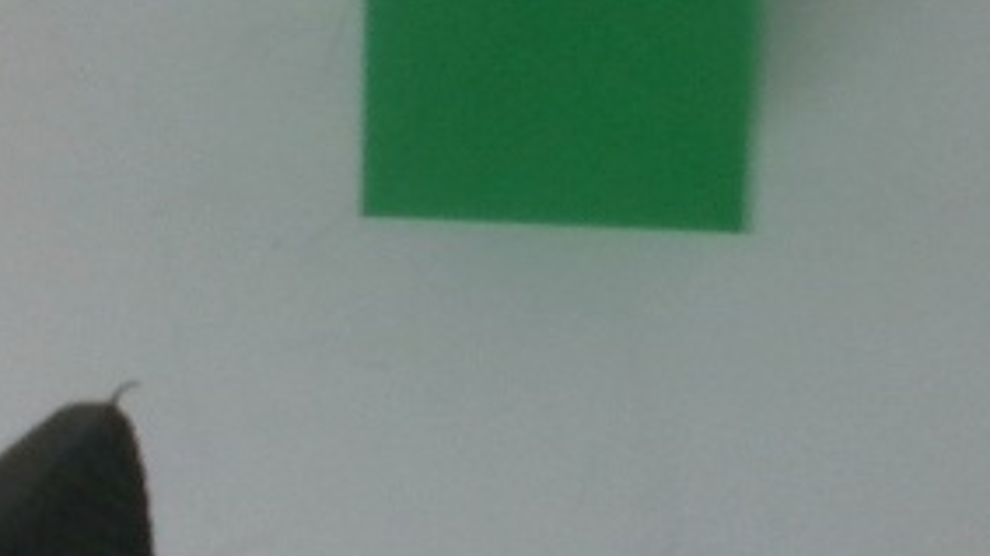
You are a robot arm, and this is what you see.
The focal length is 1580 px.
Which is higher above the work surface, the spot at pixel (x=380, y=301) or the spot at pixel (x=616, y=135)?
spot at pixel (x=616, y=135)
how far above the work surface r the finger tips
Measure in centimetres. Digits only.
13.3
